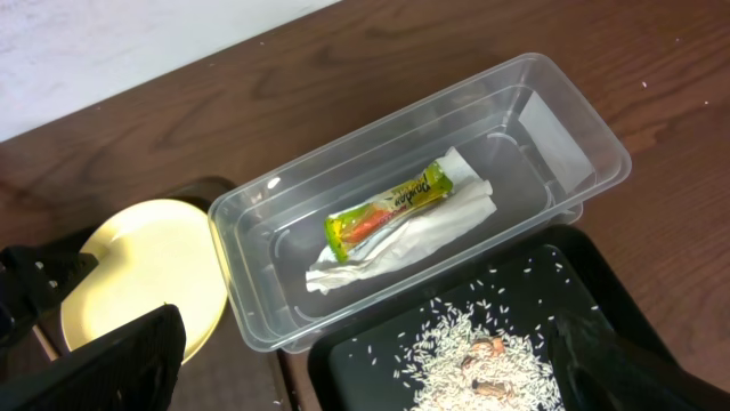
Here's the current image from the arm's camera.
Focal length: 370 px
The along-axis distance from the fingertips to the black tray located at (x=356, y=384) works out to 16.9 centimeters.
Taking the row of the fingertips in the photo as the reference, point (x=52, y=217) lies above it.
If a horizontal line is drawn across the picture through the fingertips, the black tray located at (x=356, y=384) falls below it.
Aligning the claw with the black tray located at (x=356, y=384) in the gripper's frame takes 0.6 centimeters to the left and 22.1 centimeters down.
